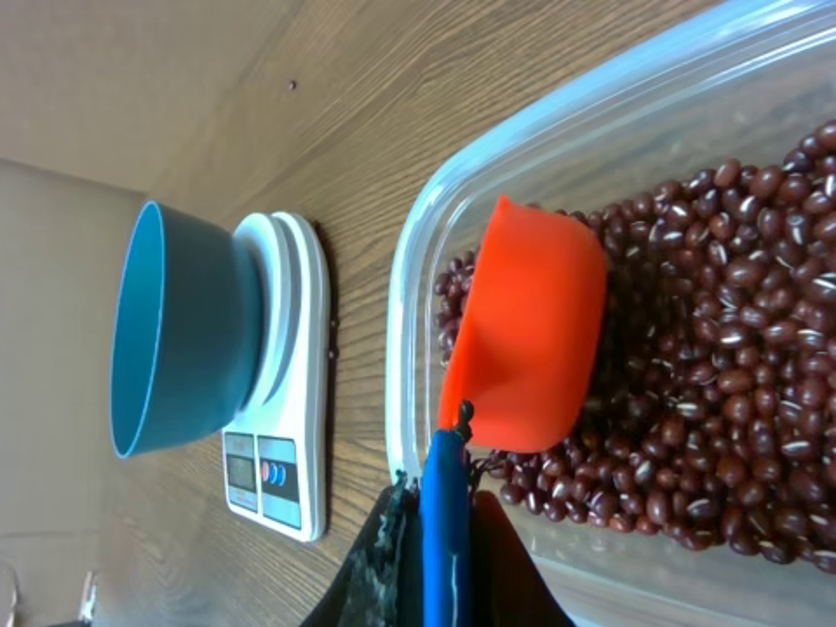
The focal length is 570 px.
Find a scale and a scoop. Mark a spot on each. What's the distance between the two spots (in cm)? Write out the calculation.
Scale: at (274, 436), depth ≈ 37.3 cm
Scoop: at (525, 347), depth ≈ 12.3 cm
Offset across the image ≈ 15.5 cm
Depth offset = 37.3 − 12.3 = 25.0 cm
Straight-line distance = √(offset across the image² + depth offset²) = √(15.5² + 25.0²) = 29.4 cm
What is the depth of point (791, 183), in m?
0.125
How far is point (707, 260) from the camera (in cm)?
14.0
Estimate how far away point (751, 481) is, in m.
0.126
